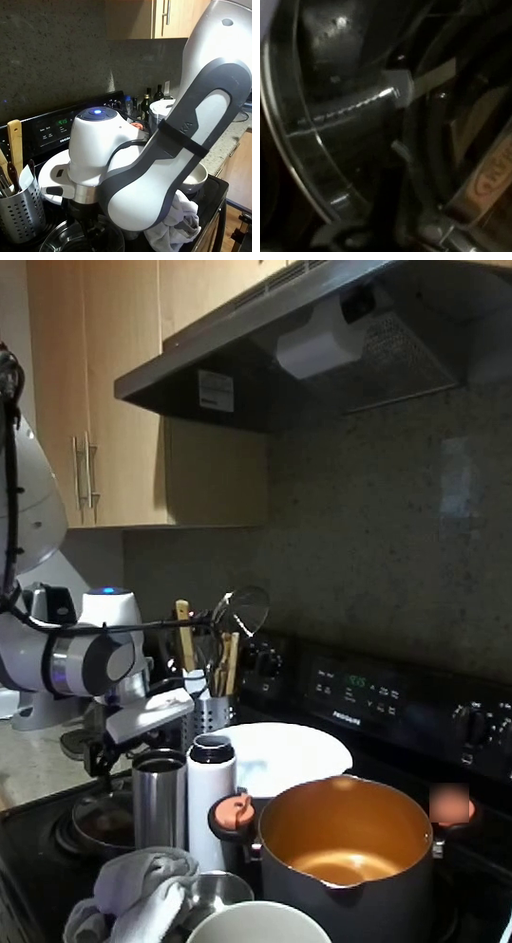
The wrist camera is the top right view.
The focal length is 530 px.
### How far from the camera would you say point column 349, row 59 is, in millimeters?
Estimated at 255mm.

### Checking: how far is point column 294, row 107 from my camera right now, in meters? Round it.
Roughly 0.26m.

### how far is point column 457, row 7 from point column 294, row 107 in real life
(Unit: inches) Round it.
Just about 4in.

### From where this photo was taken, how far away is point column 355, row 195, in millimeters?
Close to 279mm.

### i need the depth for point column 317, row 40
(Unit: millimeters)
The camera is 255mm from point column 317, row 40.

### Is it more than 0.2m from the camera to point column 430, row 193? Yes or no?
Yes

